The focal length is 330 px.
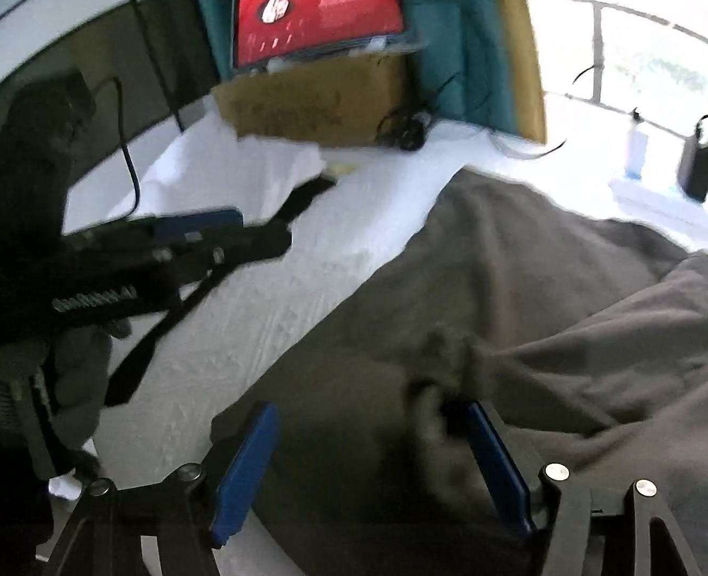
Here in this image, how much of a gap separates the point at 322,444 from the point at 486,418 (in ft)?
0.290

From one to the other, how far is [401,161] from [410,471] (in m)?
0.345

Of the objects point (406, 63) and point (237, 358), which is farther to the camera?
point (406, 63)

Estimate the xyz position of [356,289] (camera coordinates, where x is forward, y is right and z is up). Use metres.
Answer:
(0.236, 0.002, -0.001)

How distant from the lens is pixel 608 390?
0.130 metres

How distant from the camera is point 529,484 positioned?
62mm

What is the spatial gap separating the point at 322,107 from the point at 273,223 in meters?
0.325

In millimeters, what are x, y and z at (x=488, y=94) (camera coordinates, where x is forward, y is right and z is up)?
(378, 180, 275)

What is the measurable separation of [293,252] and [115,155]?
37.8cm

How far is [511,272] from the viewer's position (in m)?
0.206

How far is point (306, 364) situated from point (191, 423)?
96 mm

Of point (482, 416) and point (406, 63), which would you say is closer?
point (482, 416)

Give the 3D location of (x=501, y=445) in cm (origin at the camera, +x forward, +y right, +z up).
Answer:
(8.0, 4.2, -4.4)

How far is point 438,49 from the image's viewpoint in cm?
38.3

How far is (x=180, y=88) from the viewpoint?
43.2 centimetres

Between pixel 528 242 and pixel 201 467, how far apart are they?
0.802ft

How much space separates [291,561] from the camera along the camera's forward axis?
12.0 cm

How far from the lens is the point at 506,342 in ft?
0.546

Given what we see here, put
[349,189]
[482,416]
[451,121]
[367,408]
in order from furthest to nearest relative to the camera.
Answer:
[451,121], [349,189], [367,408], [482,416]

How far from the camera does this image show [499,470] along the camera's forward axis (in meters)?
0.076

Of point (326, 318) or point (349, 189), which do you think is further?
point (349, 189)

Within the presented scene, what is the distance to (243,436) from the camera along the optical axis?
0.089 m

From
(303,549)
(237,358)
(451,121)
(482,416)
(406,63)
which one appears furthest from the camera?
(451,121)
